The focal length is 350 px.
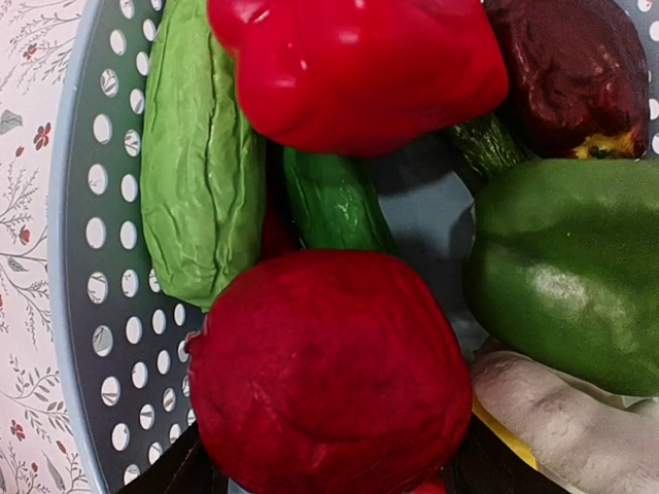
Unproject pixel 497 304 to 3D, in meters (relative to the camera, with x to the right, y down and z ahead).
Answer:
(0.041, 0.015, 0.080)

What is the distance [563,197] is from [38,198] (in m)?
0.241

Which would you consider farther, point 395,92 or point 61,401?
point 61,401

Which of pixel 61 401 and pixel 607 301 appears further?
pixel 61 401

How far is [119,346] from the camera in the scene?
0.087 metres

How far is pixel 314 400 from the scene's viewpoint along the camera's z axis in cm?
6.1

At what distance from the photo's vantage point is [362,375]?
2.50 inches

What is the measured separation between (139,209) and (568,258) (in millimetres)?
122

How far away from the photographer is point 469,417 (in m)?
0.069

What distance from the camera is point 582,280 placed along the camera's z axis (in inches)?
2.54

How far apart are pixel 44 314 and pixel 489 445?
21.9cm

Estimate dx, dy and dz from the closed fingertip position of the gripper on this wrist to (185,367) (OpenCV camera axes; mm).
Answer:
(-59, -3, 33)

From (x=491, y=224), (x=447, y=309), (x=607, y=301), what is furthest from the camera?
(x=447, y=309)

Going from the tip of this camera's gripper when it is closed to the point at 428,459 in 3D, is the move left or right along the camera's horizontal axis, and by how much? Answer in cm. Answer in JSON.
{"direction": "right", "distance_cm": 1.9}

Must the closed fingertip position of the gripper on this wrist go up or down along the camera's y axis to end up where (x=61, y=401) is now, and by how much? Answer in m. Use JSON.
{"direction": "down", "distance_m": 0.041}

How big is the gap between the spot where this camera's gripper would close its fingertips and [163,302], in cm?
7.2

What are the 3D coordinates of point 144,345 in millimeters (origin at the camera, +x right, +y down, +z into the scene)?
(-61, 33, 100)

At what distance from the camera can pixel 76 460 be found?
5.92 inches

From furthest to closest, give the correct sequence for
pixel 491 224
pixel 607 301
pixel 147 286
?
pixel 147 286
pixel 491 224
pixel 607 301

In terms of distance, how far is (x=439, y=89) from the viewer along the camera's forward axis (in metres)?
0.075

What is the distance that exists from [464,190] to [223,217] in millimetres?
103

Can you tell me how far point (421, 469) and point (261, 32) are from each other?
0.101 meters

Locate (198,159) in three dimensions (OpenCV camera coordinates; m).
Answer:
(-0.035, -0.023, 0.088)

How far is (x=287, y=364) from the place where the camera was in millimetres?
62

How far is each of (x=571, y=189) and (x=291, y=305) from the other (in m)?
0.069

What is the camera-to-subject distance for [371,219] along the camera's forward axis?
0.405 feet

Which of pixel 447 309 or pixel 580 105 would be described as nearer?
pixel 580 105
